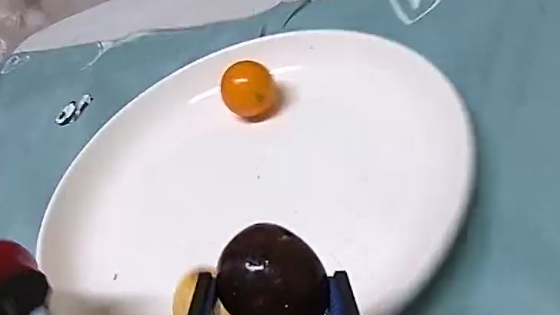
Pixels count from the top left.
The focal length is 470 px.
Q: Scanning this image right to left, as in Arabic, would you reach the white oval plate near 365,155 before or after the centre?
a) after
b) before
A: b) before
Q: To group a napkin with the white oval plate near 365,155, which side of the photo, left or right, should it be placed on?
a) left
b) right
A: b) right
